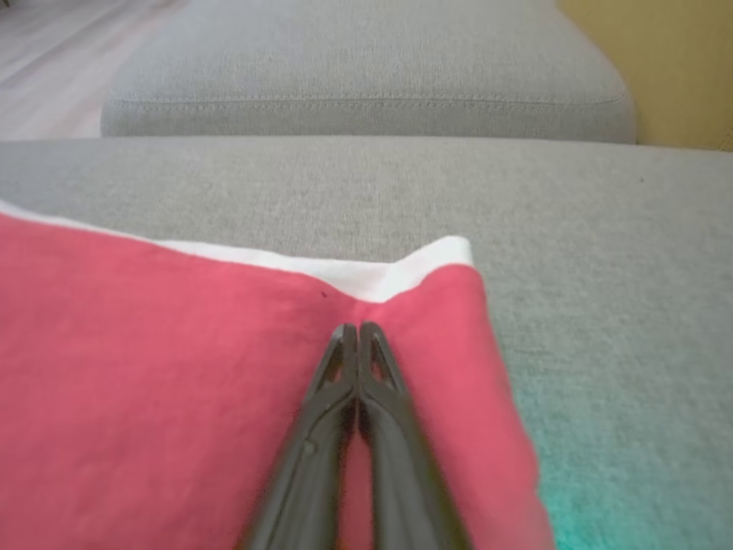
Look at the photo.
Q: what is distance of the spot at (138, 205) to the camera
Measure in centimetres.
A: ~16.3 centimeters
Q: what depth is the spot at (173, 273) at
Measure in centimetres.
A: ~12.0 centimeters
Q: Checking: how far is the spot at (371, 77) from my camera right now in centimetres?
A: ~36.3 centimeters
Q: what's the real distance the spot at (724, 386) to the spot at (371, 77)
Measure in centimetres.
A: ~34.8 centimeters
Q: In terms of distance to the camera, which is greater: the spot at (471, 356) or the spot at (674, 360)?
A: the spot at (674, 360)
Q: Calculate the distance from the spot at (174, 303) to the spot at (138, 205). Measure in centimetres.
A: ~7.9 centimeters
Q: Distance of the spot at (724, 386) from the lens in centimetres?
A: ~10.7 centimeters
